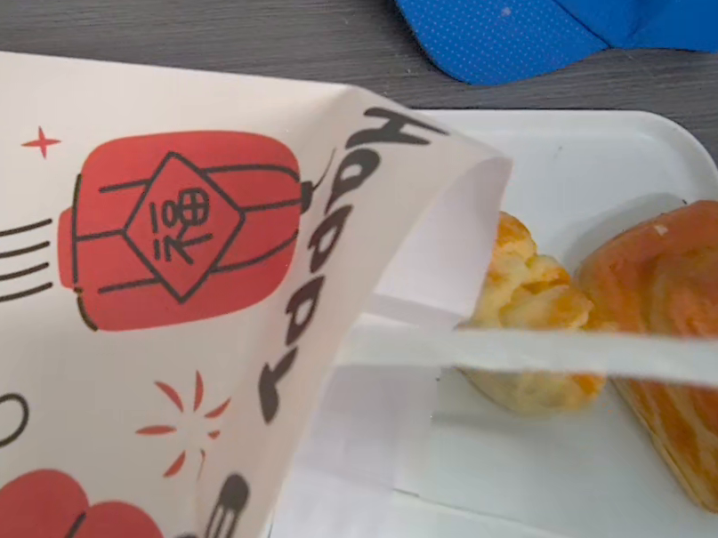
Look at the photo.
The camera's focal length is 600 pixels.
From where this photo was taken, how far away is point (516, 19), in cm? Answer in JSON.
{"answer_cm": 38}
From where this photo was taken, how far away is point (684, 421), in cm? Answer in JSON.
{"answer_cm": 31}
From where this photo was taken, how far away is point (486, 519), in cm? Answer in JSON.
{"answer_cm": 28}
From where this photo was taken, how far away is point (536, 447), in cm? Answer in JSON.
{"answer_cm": 31}
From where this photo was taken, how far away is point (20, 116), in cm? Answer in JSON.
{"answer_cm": 15}
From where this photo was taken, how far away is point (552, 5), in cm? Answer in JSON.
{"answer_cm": 39}
